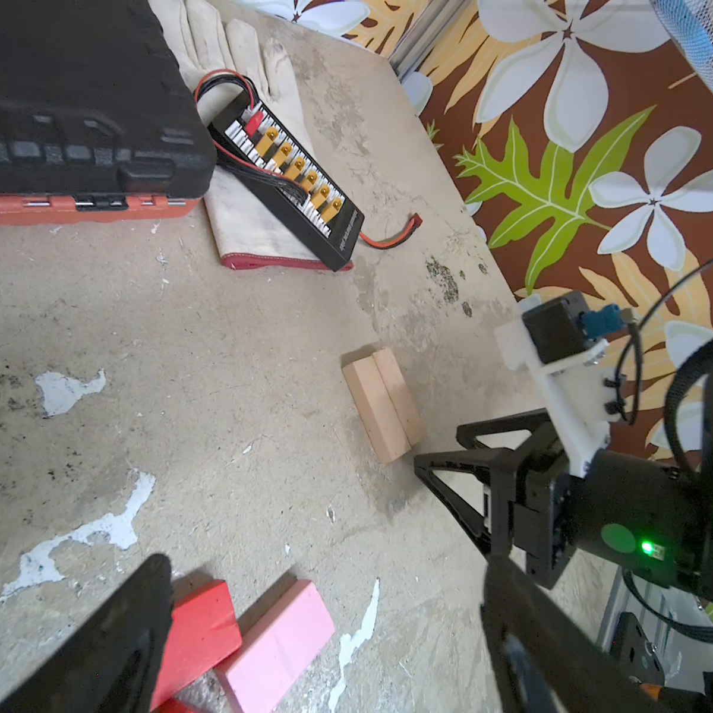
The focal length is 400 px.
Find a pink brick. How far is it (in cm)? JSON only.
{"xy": [293, 632], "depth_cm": 21.2}
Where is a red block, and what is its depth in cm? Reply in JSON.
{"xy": [206, 637], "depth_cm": 18.8}
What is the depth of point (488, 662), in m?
0.299
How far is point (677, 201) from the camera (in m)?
0.478
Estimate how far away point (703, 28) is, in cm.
37.4
